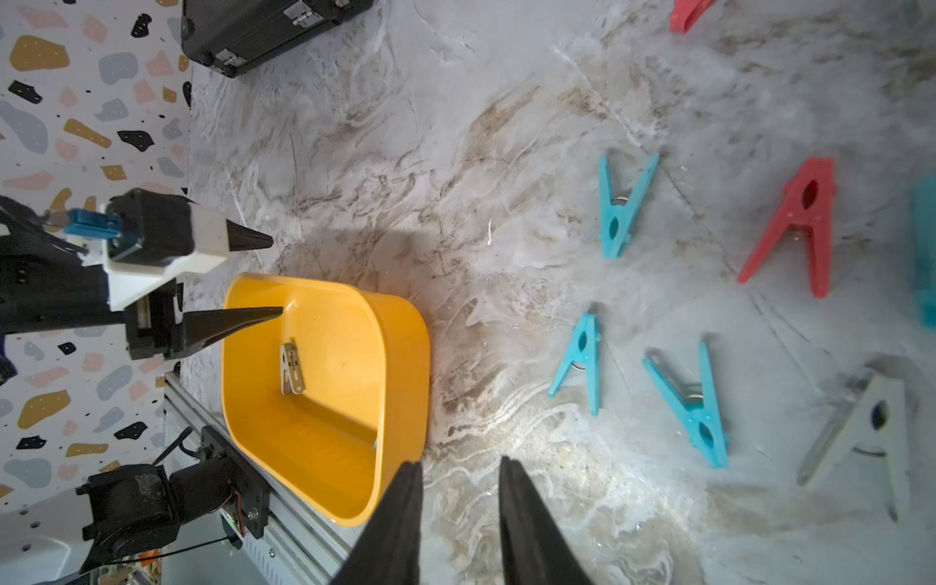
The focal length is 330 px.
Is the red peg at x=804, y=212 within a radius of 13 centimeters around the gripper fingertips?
no
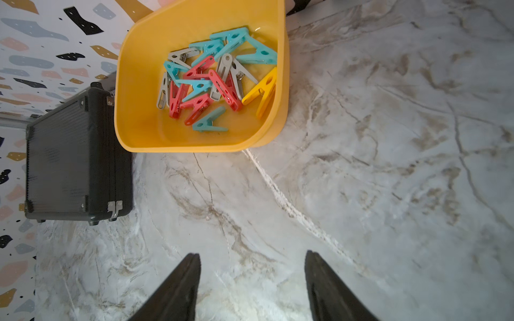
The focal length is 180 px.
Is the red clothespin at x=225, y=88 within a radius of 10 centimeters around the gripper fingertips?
no
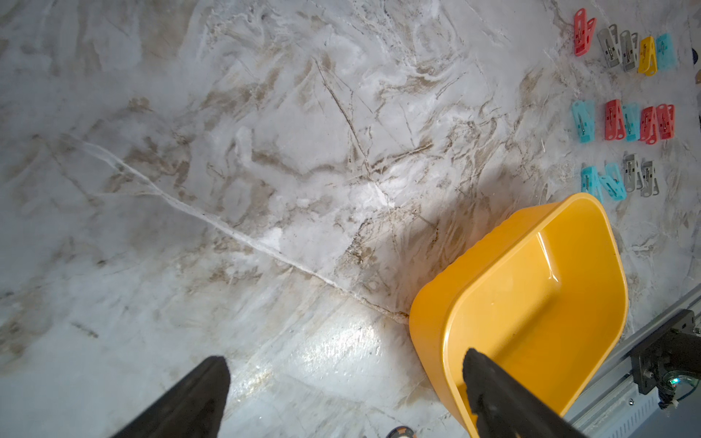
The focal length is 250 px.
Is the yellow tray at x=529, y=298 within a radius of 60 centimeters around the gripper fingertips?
yes
